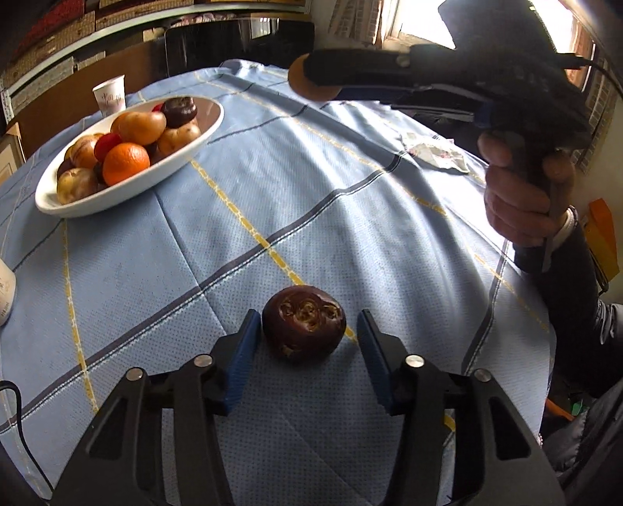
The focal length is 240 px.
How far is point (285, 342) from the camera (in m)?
0.109
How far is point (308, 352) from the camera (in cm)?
10.8
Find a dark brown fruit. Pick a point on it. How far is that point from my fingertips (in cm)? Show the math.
Where the fingertips would meet: at (307, 319), depth ~ 13.1 cm
Dark brown fruit: at (303, 322), depth ~ 11.2 cm
Ahead = object depth - fingertip depth = 11.2 - 13.1 = -1.9 cm
Right of the fingertips ~ -0.2 cm
Down from the fingertips ~ -0.3 cm
Straight-line distance = sqrt(ahead**2 + right**2 + down**2) = sqrt((-1.9)**2 + (-0.2)**2 + (-0.3)**2) = 1.9 cm
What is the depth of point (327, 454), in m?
0.088
